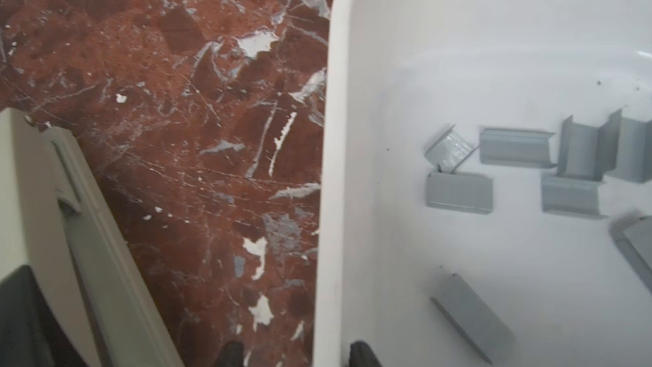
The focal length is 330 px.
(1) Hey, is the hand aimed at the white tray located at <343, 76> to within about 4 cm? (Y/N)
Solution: N
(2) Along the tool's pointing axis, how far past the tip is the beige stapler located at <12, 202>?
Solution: 0.040 m along the approach axis.
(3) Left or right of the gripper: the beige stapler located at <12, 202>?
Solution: From what I can see, left.
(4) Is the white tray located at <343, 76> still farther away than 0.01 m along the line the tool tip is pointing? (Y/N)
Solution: Y
